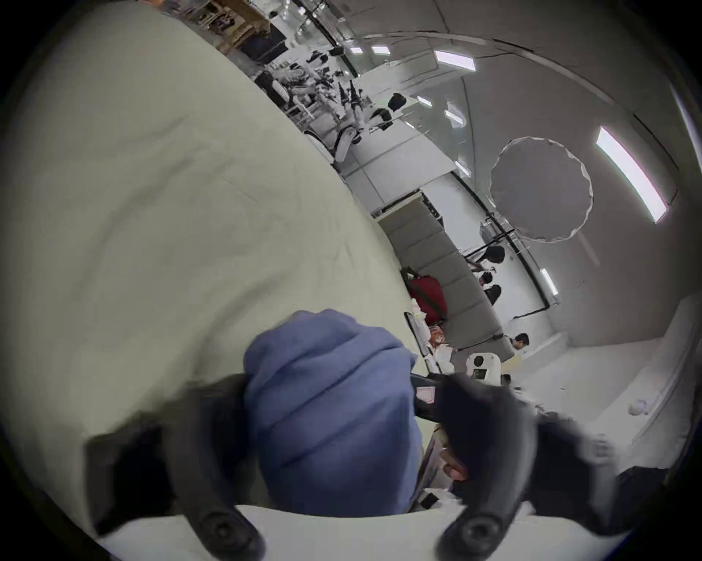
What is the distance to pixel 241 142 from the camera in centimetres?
22.1

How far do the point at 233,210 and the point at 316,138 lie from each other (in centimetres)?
256.6

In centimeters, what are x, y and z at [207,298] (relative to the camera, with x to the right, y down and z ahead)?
(-8.4, 1.0, 10.2)

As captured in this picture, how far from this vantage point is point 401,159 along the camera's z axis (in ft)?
9.374

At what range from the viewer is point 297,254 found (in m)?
0.226

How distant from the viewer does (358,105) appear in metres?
1.676

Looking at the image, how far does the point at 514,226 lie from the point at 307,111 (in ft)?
9.296

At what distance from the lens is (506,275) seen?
571.4cm

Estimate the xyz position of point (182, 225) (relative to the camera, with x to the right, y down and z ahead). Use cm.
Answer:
(-10.9, -3.6, 10.3)

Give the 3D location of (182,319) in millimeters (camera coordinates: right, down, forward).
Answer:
(-86, 19, 82)

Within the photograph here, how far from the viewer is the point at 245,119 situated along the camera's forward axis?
0.272 m

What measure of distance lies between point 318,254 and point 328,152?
2570 mm

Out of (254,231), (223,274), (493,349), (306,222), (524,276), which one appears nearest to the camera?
(223,274)

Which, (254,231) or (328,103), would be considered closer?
(254,231)

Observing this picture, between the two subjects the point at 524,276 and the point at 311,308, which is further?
the point at 524,276

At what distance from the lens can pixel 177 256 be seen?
0.092 meters

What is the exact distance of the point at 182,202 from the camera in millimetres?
108

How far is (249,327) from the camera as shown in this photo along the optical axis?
122mm

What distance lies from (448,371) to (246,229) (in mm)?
906

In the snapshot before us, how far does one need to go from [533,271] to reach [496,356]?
7.634 metres

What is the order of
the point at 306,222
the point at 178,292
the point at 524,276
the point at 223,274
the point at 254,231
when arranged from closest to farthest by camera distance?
the point at 178,292, the point at 223,274, the point at 254,231, the point at 306,222, the point at 524,276

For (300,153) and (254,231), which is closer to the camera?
(254,231)

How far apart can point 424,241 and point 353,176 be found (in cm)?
259.2
